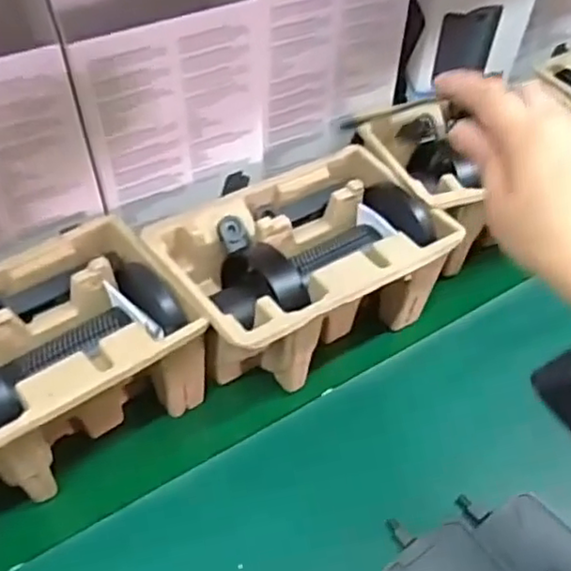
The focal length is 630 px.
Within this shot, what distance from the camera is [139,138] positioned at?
1.766 ft

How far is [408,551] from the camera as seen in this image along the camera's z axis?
0.421 m

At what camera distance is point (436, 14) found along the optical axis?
2.075 feet

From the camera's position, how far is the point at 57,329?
19.30 inches

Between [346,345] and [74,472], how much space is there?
27.0 cm

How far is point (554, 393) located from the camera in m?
0.346

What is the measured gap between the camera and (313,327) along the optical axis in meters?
0.499

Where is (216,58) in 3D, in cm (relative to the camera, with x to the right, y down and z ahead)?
(-5.1, -16.3, 53.2)

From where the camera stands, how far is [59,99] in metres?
0.489

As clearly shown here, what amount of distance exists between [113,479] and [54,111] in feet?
0.931

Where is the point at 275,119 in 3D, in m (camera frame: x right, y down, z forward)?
(-0.007, -0.138, 0.607)

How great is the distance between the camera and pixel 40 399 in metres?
0.410

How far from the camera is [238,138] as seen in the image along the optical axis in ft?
1.946

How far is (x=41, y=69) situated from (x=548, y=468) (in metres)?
0.457

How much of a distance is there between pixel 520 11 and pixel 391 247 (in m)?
0.304

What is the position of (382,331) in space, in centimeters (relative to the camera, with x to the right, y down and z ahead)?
(9.3, 4.8, 60.4)

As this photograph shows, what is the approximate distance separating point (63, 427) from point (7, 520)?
0.085 m

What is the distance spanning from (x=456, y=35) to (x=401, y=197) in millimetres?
191
